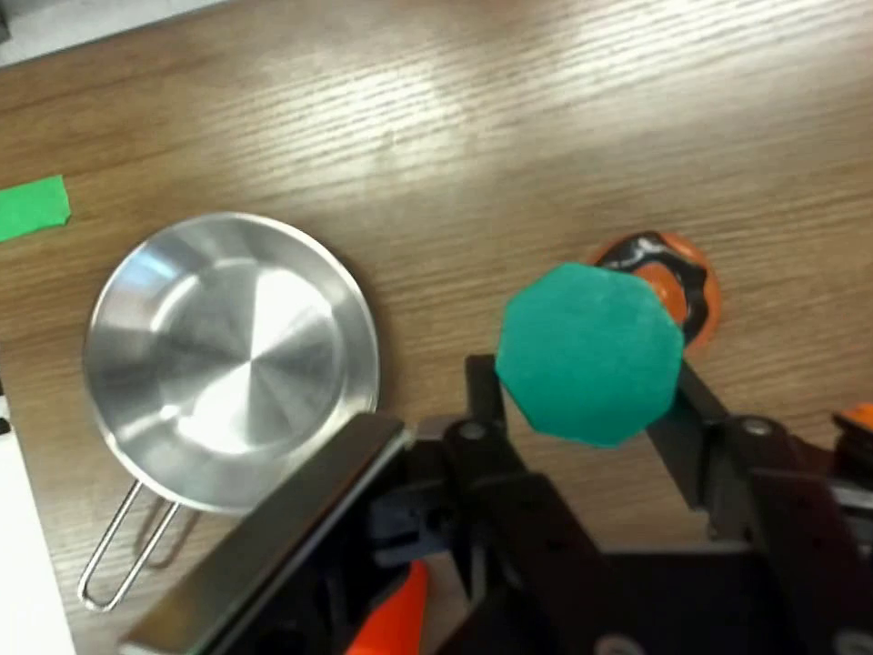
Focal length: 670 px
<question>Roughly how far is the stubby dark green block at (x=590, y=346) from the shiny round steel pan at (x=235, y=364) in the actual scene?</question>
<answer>22.5 cm or so.</answer>
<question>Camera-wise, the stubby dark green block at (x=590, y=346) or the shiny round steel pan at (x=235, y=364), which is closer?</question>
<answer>the stubby dark green block</answer>
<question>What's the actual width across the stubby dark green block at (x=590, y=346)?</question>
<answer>3.9 cm, roughly.</answer>
